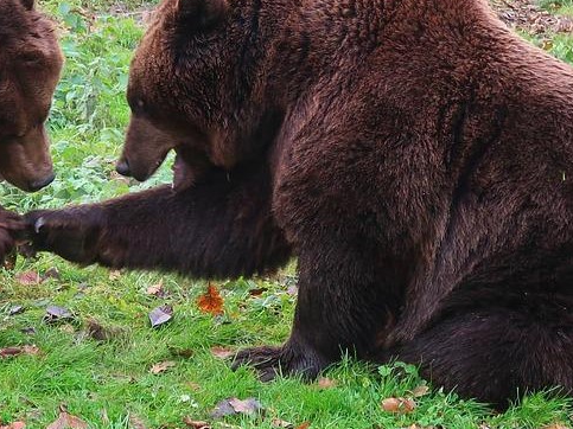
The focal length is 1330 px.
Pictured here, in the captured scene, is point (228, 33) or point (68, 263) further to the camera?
point (68, 263)

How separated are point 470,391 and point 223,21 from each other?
1.94 m

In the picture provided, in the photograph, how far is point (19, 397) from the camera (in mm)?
5689

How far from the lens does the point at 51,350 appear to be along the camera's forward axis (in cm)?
633

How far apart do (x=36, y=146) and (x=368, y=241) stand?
162 cm

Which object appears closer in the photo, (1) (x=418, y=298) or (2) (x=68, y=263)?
(1) (x=418, y=298)

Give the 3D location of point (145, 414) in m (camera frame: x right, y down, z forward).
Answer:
(-0.59, 0.83, 5.53)

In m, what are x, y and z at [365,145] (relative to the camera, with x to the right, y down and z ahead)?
(0.33, -0.29, 5.61)

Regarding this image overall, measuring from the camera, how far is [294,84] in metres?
5.87

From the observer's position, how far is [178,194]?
20.8ft

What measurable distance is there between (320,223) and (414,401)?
841 mm

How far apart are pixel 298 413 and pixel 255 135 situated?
4.25 ft

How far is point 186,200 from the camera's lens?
6305 mm

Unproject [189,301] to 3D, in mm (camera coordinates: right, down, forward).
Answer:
(-533, 476, 7262)

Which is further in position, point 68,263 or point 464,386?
point 68,263

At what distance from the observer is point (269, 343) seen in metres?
6.71

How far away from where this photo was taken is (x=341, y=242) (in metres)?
5.70

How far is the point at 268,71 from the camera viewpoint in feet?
19.4

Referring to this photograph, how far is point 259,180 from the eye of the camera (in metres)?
6.17

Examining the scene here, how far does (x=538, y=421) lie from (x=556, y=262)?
25.6 inches

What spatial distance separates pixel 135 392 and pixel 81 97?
14.8 feet
